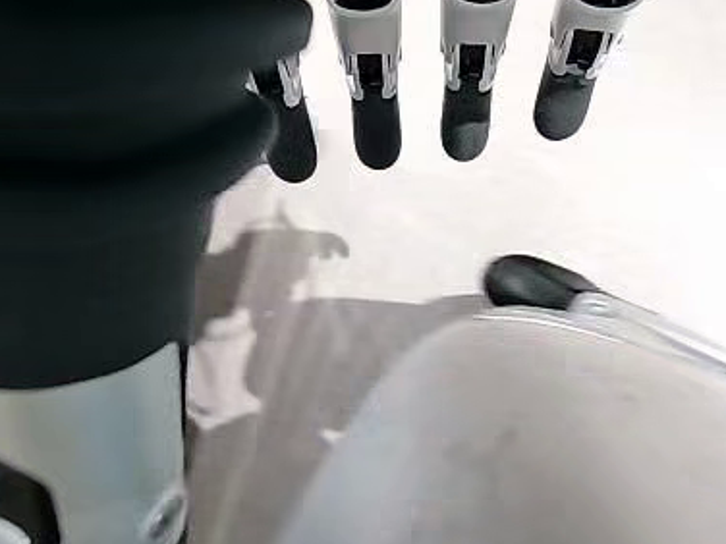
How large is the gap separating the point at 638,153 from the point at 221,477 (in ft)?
1.917

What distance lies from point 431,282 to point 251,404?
0.257 m

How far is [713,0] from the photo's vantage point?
0.519 metres

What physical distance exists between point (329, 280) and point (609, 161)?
0.320m

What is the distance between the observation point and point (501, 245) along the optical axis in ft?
1.961

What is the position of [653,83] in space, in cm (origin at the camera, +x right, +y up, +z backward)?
(27.4, 17.8, -53.8)

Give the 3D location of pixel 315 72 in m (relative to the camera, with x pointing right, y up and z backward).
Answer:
(-0.050, 0.222, -0.680)

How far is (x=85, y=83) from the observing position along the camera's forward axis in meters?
0.042

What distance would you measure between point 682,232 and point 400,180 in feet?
0.944

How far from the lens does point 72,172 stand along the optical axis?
45mm

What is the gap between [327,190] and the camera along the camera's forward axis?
67.0cm

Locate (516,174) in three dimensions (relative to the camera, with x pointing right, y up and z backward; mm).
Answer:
(156, 98, -590)

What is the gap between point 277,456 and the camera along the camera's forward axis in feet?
2.288

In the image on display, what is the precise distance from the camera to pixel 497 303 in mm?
587

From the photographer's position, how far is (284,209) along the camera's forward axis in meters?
0.687

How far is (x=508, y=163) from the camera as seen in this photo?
0.594m

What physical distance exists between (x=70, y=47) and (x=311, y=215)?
63.7cm
